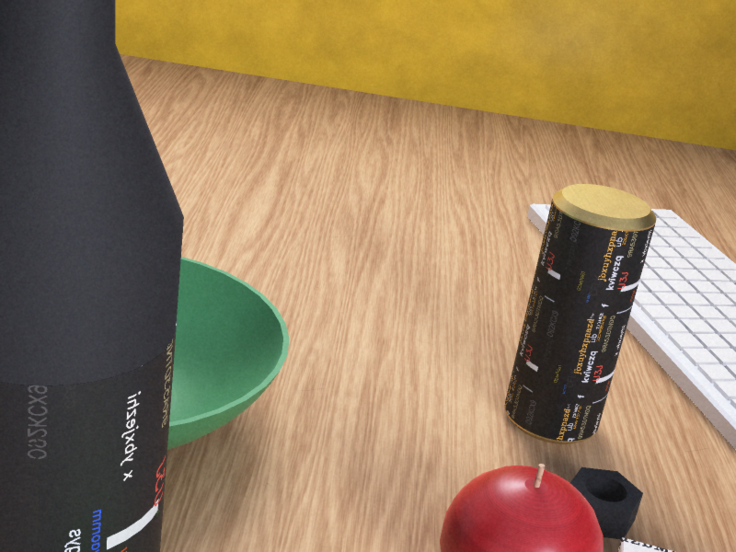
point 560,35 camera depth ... 1.10 m
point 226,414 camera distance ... 0.49 m
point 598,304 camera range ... 0.54 m
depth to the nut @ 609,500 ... 0.53 m
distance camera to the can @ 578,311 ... 0.54 m
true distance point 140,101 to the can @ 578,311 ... 0.59 m
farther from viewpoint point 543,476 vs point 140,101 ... point 140,101
